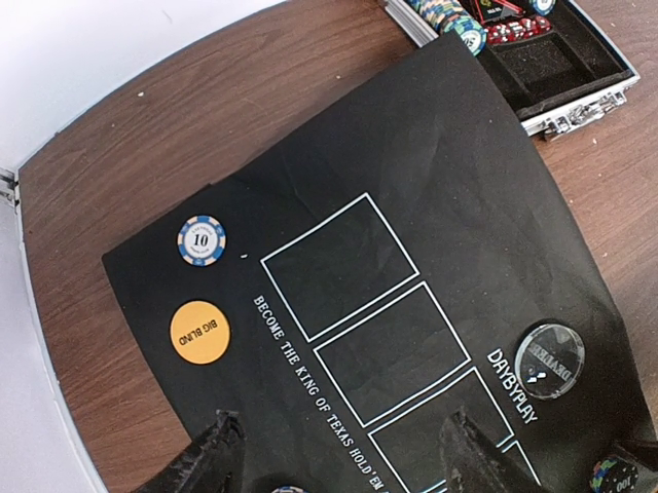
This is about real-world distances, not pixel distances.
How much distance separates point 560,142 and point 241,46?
0.32 metres

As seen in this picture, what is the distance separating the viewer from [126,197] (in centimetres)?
27.6

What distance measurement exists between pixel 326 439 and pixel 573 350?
0.21 metres

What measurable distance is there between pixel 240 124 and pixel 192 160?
5.2 centimetres

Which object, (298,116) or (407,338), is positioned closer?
(407,338)

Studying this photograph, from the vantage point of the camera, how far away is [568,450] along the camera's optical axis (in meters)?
0.22

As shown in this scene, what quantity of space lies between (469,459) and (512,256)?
19.8cm

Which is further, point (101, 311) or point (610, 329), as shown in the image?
point (101, 311)

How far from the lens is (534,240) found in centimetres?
22.8

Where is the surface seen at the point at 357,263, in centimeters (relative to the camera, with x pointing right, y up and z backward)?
(1.3, -0.5, -25.2)

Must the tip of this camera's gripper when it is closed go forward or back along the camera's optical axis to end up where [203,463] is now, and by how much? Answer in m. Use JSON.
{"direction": "back", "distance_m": 0.028}

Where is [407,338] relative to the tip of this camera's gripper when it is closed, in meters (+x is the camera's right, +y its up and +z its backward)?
(0.049, -0.007, -0.151)

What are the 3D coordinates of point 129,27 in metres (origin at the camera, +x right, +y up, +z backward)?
(-0.207, 0.227, -0.246)

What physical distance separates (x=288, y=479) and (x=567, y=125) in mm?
364

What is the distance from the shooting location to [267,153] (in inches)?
10.32

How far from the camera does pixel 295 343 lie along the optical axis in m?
0.25

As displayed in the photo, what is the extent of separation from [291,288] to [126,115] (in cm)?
25.1

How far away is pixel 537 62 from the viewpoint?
0.866ft

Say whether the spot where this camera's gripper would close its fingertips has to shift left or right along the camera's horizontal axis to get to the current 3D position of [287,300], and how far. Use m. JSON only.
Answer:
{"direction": "left", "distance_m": 0.039}

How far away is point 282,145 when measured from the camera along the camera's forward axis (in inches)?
10.15

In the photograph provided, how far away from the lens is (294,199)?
26.0 centimetres

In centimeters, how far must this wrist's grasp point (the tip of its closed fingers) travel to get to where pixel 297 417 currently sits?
16.4

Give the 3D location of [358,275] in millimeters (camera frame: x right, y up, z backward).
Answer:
(14, -14, -252)

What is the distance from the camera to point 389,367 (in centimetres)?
24.2
